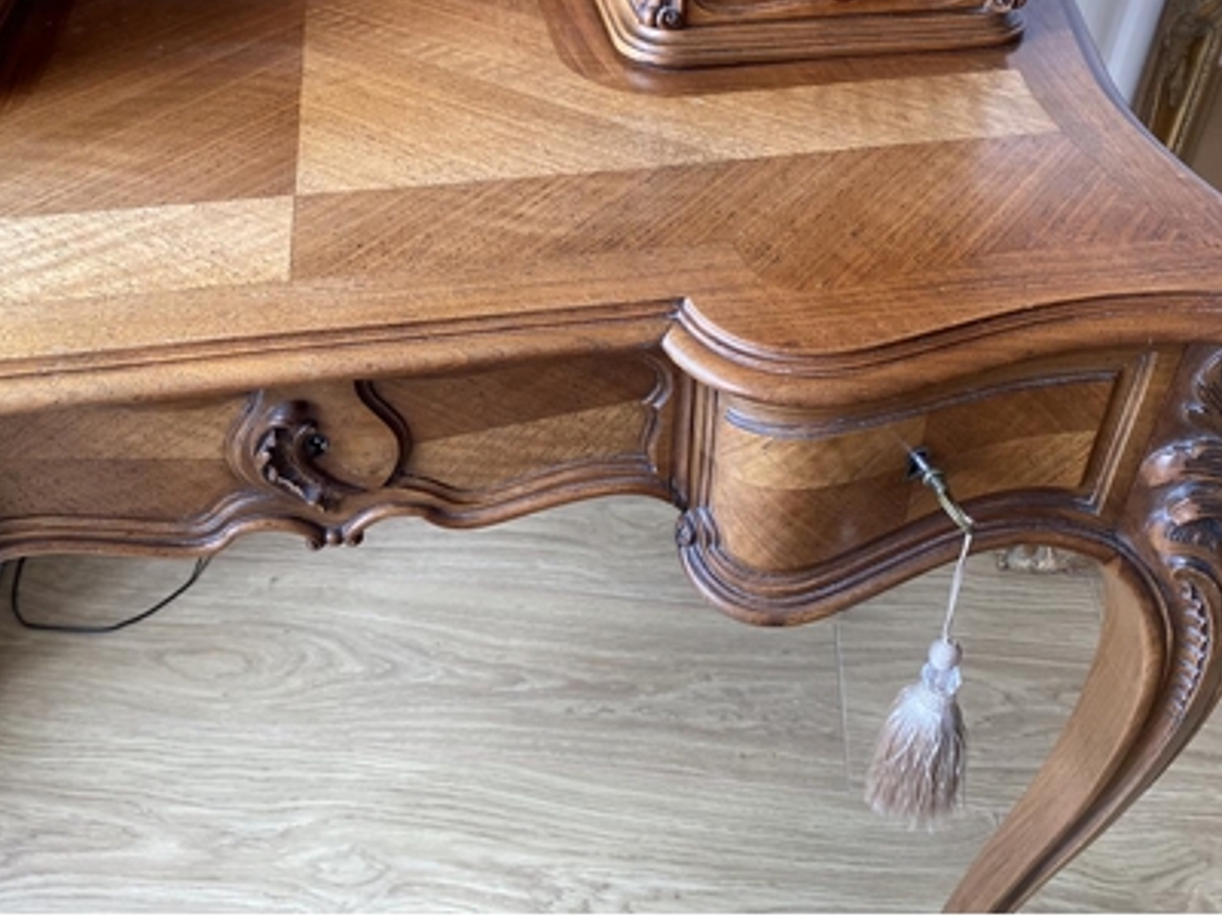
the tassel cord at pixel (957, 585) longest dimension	6.5 centimetres
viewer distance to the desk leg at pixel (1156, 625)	105.6 centimetres
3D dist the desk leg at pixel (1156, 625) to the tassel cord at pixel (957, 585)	14.6 centimetres
